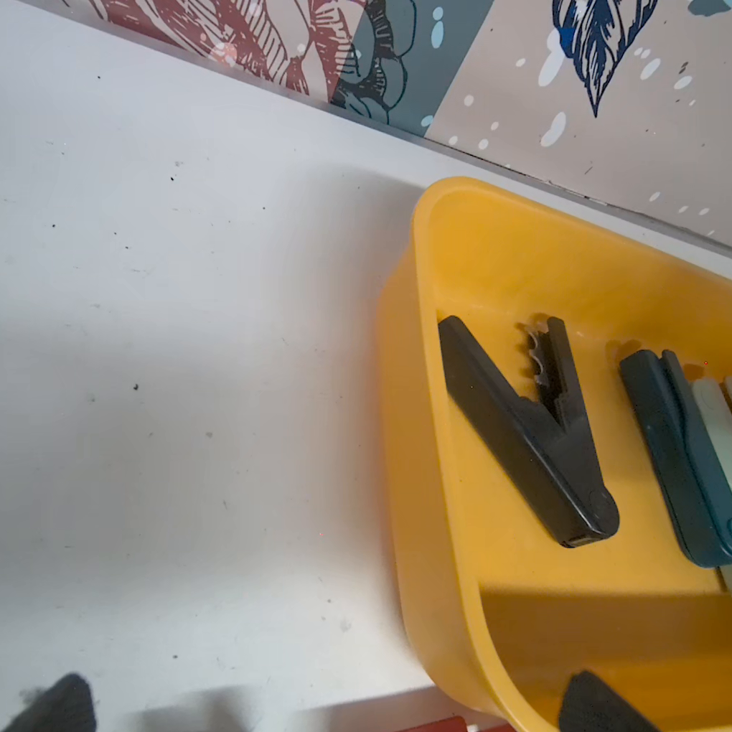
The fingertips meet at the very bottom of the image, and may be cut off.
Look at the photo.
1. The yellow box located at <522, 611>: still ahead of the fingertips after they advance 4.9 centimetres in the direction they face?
Yes.
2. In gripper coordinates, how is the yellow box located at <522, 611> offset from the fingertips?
Right: 10.3 centimetres; down: 10.9 centimetres; forward: 12.1 centimetres.
